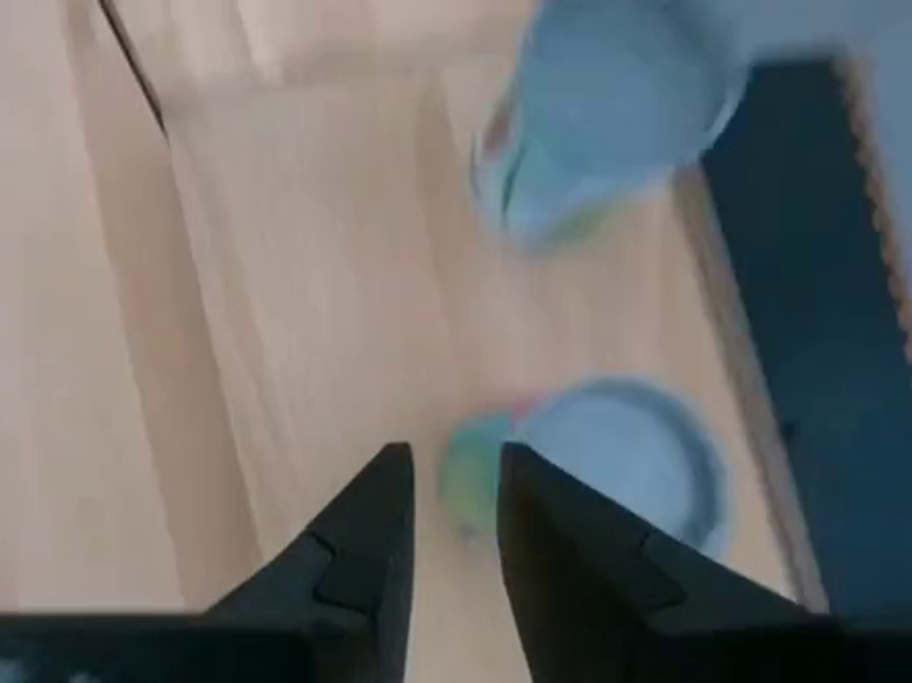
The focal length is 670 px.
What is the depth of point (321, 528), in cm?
7.5
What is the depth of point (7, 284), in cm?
29.5
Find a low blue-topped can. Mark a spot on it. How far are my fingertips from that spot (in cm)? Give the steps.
Where the fingertips would meet: pixel (445, 482), depth ≈ 10.9 cm
Low blue-topped can: pixel (615, 110), depth ≈ 19.6 cm
Forward = object depth − fingertip depth = 19.6 − 10.9 = 8.7 cm
Right of the fingertips ≈ 5.8 cm
Down from the fingertips ≈ -9.4 cm
Distance = √(forward² + right² + down²) = √(8.7² + 5.8² + (-9.4)²) = 14.1 cm
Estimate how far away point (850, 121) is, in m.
1.29
